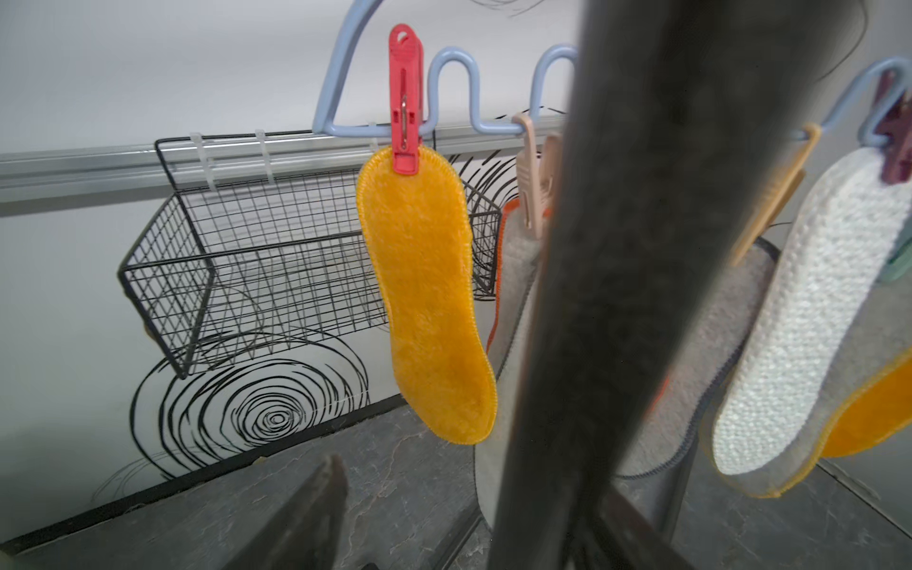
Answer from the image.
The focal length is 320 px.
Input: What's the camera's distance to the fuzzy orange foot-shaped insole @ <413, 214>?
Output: I'd estimate 171 mm.
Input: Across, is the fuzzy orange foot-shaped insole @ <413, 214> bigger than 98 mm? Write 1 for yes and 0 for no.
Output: 0
